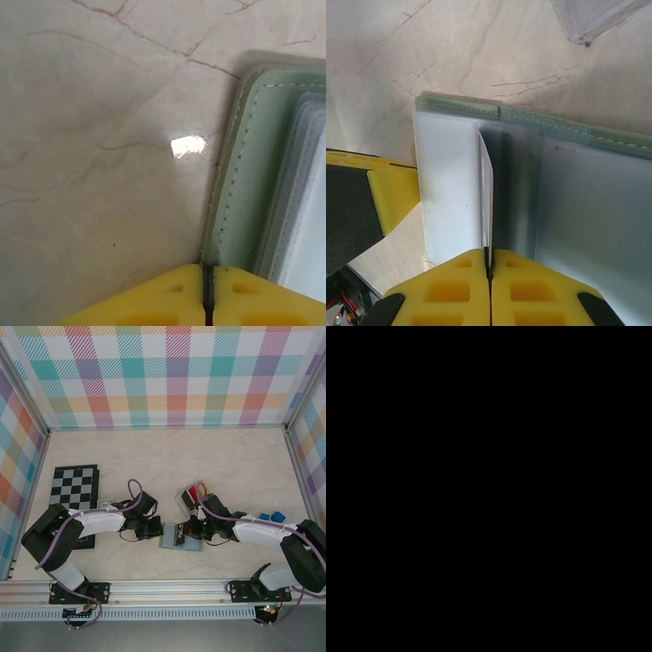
Operator: Quick one: depth of pixel x=64, y=169?
Robot: 7 cm
Operator: please estimate depth for the sage-green card holder at pixel x=267, y=144
Robot: 8 cm
Operator: How far into the scene is pixel x=223, y=281, counting from the camera?
Robot: 8 cm
Operator: Camera distance of pixel x=82, y=296?
Robot: 8 cm
Operator: For this image, determine the depth of pixel x=263, y=230.
Robot: 9 cm
Operator: Measure the straight-line distance from the sage-green card holder at pixel x=267, y=144 to pixel x=82, y=296.
Robot: 5 cm
